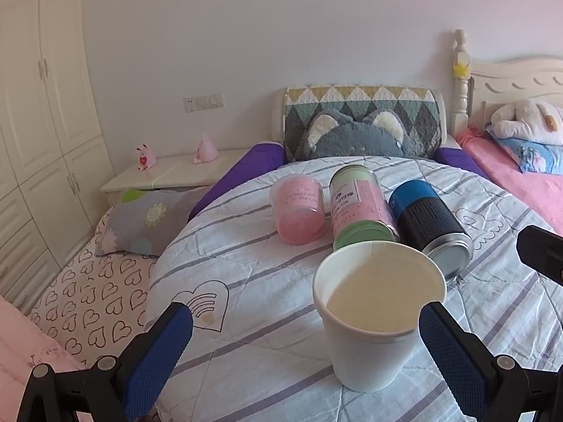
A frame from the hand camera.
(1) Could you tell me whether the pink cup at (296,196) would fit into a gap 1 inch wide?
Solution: no
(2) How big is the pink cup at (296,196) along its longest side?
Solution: 3.4 inches
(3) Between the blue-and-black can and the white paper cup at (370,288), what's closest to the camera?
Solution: the white paper cup
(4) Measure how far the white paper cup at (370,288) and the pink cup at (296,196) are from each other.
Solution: 6.4 inches
